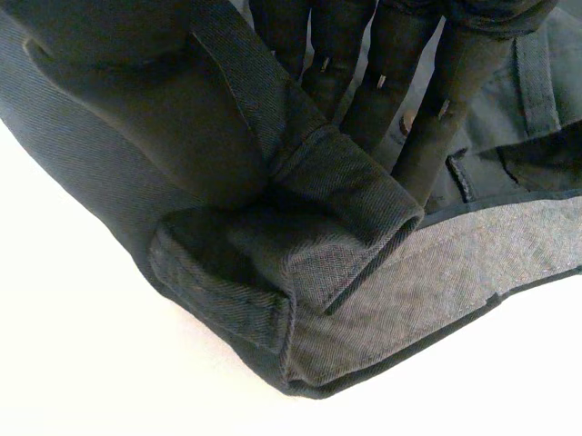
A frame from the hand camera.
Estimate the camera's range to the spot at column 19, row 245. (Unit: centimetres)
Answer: Approx. 10.8 cm.
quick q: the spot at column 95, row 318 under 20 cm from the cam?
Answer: Yes.
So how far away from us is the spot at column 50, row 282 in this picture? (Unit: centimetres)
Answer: Approx. 10.8 cm.
